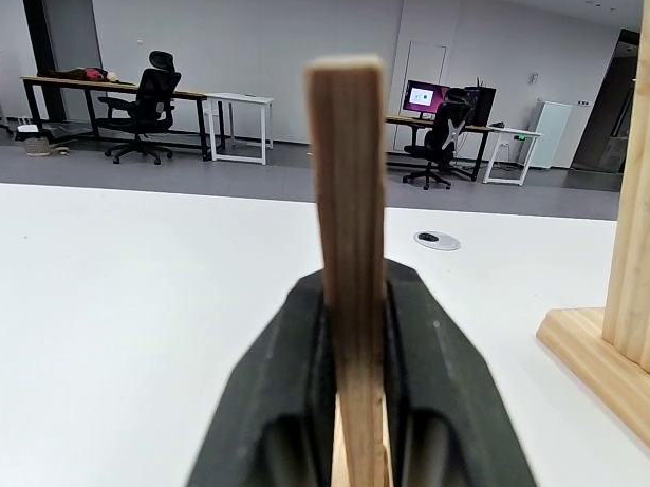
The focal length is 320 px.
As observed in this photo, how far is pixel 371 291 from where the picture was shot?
0.215 ft

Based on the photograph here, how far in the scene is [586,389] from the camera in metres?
0.199

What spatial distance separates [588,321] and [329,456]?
257 mm

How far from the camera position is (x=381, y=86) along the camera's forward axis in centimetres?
5.5

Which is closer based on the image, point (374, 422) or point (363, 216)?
point (363, 216)

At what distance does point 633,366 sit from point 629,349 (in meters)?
0.011

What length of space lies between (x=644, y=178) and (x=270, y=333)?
207mm

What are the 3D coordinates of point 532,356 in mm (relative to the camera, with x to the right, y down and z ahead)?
(155, 85, 227)

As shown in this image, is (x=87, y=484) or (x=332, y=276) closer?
(x=332, y=276)

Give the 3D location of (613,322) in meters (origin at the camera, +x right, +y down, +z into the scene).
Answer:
(0.189, 0.052, 0.196)

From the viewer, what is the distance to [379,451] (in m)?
0.089

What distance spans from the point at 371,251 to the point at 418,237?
386 mm

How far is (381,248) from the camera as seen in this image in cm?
6.3

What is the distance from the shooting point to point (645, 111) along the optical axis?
15.3 cm

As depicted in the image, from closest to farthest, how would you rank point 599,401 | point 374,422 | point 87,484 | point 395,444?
point 395,444, point 374,422, point 87,484, point 599,401

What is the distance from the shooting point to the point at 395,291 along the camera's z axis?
0.071m

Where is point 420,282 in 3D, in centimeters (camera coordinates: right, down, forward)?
(2.3, 0.9, 7.4)

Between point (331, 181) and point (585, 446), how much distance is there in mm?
214

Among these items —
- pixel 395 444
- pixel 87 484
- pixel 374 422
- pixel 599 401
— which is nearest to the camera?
pixel 395 444

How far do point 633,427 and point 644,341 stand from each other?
0.051m

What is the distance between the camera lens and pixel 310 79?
0.053 metres

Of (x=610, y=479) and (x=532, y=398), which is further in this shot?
(x=532, y=398)

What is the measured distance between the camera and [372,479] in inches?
3.78
